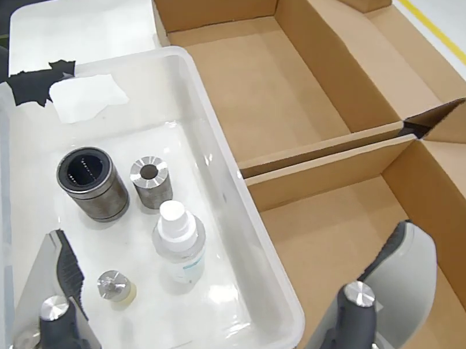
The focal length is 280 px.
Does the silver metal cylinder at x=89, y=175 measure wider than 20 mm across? Yes
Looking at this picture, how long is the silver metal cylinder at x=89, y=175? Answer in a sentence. From one end to the other, the silver metal cylinder at x=89, y=175 is roughly 80 mm.
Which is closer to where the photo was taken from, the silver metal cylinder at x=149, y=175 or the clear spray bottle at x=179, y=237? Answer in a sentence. Between the silver metal cylinder at x=149, y=175 and the clear spray bottle at x=179, y=237, the one closer to the camera is the clear spray bottle.
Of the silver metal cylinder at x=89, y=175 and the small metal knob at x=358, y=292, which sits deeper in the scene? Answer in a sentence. Of the silver metal cylinder at x=89, y=175 and the small metal knob at x=358, y=292, the one sitting further away is the silver metal cylinder.
